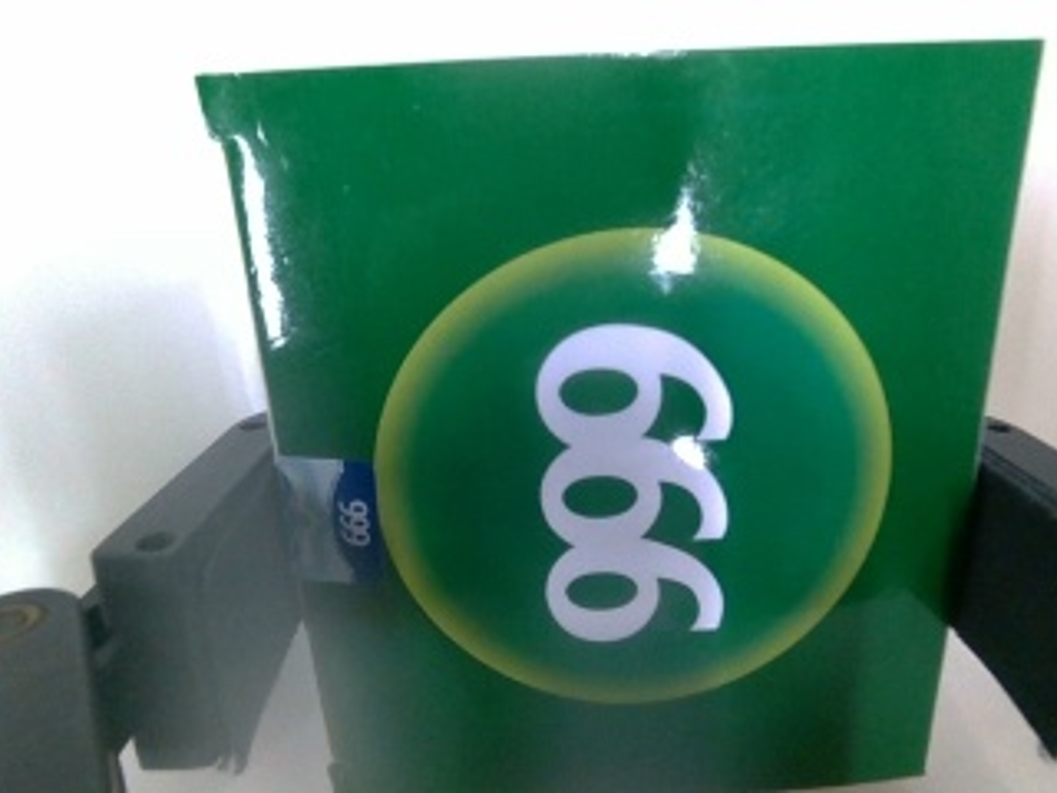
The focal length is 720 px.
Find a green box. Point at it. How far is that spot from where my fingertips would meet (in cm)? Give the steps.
Where the fingertips would meet: at (603, 437), depth: about 11.2 cm
Green box: at (622, 272), depth: about 6.9 cm
Forward = object depth - fingertip depth = 6.9 - 11.2 = -4.3 cm
Right of the fingertips: about -0.2 cm
Down from the fingertips: about -1.8 cm
Straight-line distance = sqrt(forward^2 + right^2 + down^2) = sqrt((-4.3)^2 + (-0.2)^2 + (-1.8)^2) = 4.7 cm
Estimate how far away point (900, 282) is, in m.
0.07
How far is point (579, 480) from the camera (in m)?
0.07
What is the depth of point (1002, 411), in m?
0.16
